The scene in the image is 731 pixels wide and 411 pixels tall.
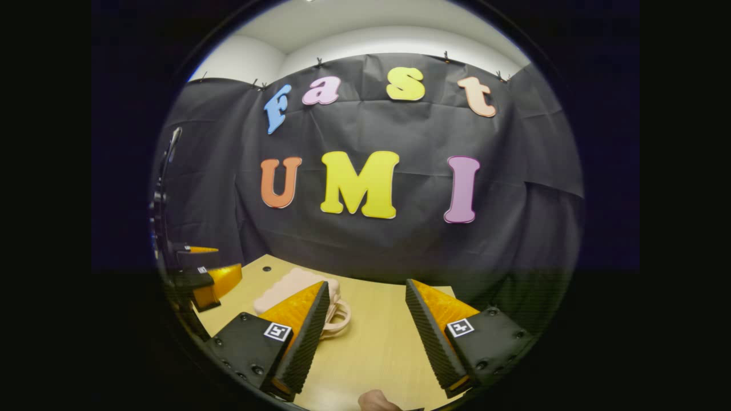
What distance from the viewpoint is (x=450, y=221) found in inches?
30.26

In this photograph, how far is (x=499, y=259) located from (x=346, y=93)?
125.3 centimetres

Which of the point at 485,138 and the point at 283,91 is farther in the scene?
the point at 283,91

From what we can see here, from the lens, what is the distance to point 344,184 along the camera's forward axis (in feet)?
2.86

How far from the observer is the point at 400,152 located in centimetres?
77.4

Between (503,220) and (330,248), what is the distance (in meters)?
0.89

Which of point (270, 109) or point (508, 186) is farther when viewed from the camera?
point (270, 109)

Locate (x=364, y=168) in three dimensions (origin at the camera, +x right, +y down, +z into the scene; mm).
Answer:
(2, -287, 832)

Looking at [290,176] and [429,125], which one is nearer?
[429,125]

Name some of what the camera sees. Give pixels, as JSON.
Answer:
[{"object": "suitcase", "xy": [285, 288]}, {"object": "table", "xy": [377, 348]}]

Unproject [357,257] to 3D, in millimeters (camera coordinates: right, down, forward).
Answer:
(-29, 195, 935)

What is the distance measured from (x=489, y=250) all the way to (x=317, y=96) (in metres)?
1.30

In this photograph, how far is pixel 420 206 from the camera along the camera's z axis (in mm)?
801

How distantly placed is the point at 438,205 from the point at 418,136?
0.37m

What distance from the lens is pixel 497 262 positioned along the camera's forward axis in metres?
0.77

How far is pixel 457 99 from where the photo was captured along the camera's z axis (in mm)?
638

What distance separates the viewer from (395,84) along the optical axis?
2.283ft

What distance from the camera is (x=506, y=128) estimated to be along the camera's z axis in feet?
2.00
